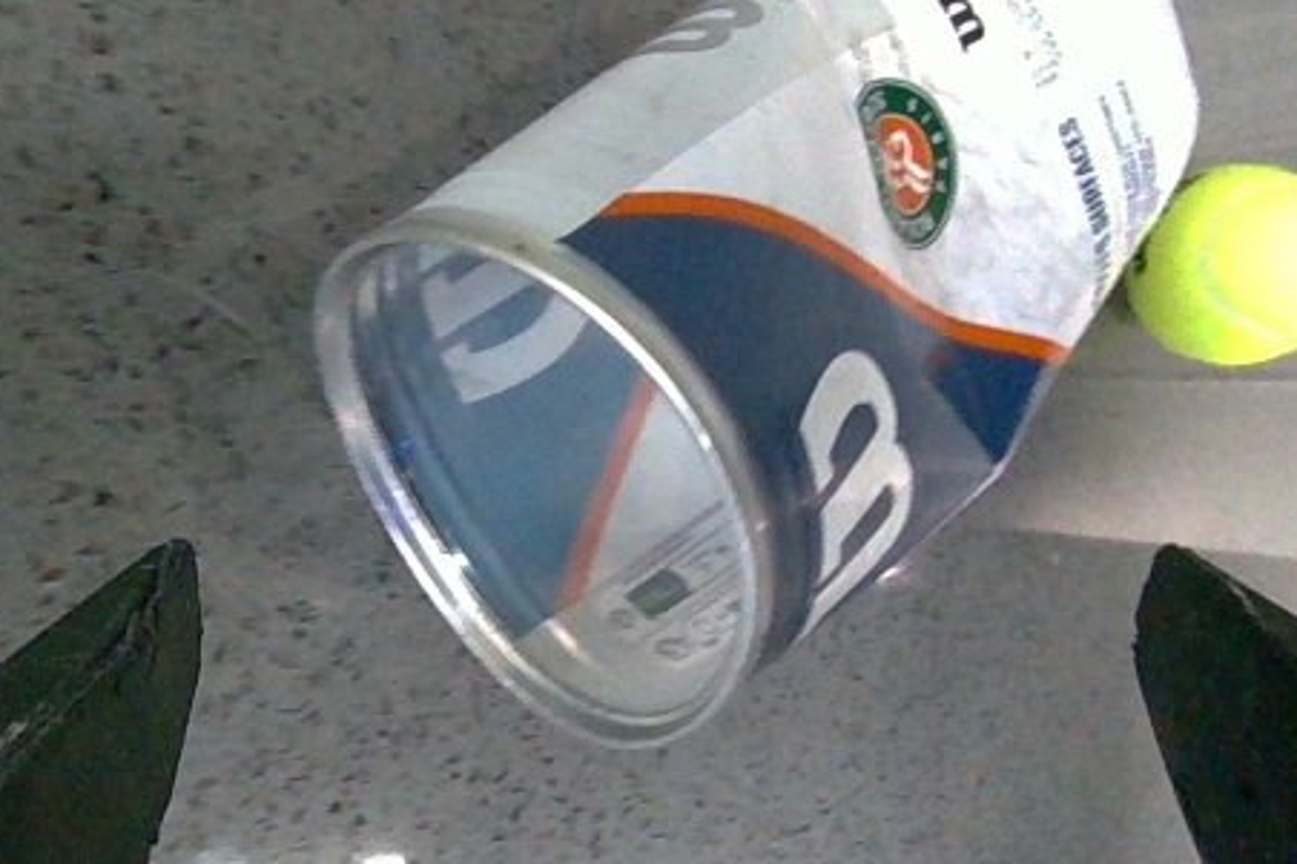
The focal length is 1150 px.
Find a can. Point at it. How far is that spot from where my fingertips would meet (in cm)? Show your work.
Where the fingertips would meet: pixel (653, 594), depth ≈ 10.2 cm
Can: pixel (710, 343), depth ≈ 12.6 cm
Ahead = object depth − fingertip depth = 12.6 − 10.2 = 2.4 cm
Right of the fingertips ≈ 0.8 cm
Down from the fingertips ≈ -2.2 cm
Distance = √(ahead² + right² + down²) = √(2.4² + 0.8² + (-2.2)²) = 3.4 cm
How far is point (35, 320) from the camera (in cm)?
14.0
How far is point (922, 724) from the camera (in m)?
0.294
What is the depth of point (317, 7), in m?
0.170
